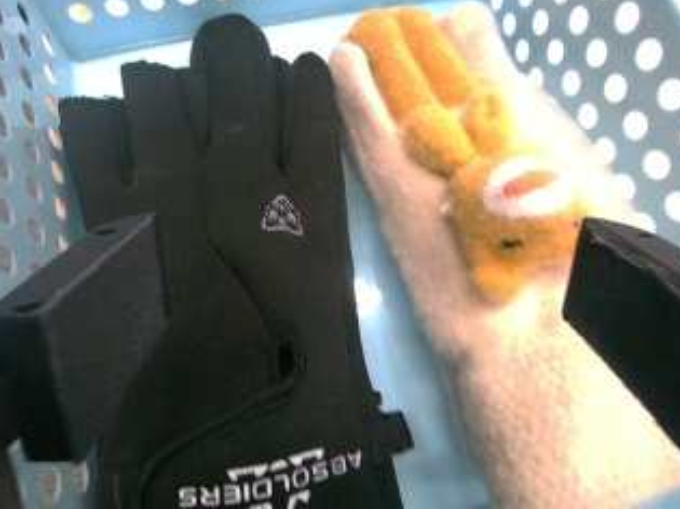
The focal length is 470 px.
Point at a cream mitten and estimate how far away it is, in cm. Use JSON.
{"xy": [478, 164], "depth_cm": 14.1}
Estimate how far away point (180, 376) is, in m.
0.131
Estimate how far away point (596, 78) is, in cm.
16.5
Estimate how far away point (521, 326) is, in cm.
13.9
